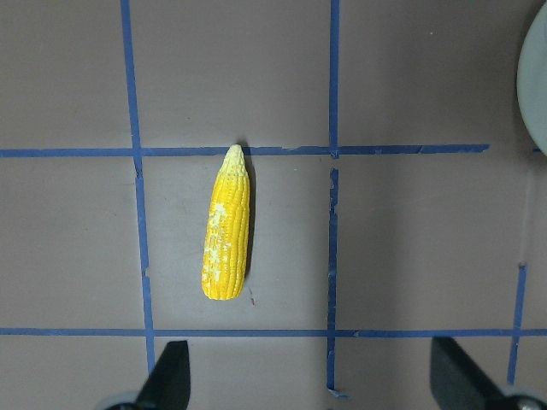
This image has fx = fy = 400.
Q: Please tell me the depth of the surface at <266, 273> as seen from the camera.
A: It's 50.5cm away.
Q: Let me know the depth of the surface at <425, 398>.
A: Roughly 53.1cm from the viewpoint.
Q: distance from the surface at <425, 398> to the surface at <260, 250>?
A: Somewhere around 30.2cm.
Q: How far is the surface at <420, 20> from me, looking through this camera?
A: The surface at <420, 20> sits about 44.3cm away.
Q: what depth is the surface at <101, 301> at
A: Around 51.6cm.
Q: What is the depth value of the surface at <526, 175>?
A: I'd say 47.2cm.
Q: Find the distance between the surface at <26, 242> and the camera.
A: Somewhere near 50.3cm.
